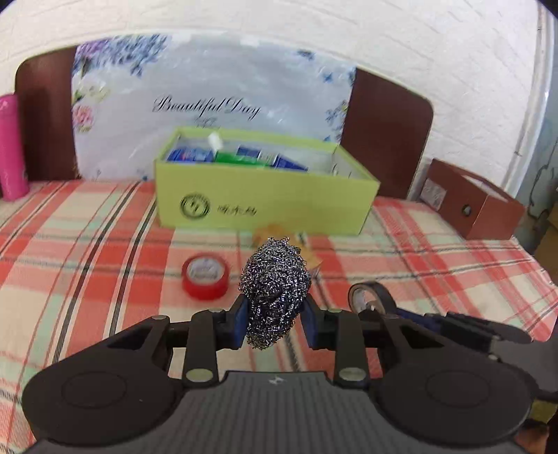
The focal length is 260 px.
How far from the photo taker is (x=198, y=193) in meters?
0.287

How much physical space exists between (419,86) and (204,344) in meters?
0.593

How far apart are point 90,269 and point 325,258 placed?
0.278 m

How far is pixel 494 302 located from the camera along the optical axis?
301 millimetres

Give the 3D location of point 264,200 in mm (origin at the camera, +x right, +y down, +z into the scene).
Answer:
(-13, -42, 307)

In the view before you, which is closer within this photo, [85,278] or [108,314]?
[108,314]

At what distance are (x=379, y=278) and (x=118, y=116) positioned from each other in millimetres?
466

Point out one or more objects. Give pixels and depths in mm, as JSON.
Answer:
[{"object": "steel wool scourer", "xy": [276, 290], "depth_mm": 133}, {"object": "green box", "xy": [265, 189], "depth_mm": 297}, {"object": "plaid cloth", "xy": [87, 251], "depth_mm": 242}, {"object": "red tape roll", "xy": [206, 278], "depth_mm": 234}, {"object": "brown box", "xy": [471, 206], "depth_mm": 416}]

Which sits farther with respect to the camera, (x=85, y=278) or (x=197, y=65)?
(x=197, y=65)

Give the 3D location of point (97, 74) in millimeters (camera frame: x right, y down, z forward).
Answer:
(-288, -262, 282)

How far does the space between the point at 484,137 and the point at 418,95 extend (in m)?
0.322

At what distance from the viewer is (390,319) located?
92mm

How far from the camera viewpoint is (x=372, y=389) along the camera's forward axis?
0.054 meters

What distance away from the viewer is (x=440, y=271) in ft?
1.125

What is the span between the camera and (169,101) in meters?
0.348

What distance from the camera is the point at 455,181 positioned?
455mm

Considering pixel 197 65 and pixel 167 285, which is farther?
pixel 197 65

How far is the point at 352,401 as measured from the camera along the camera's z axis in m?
0.050
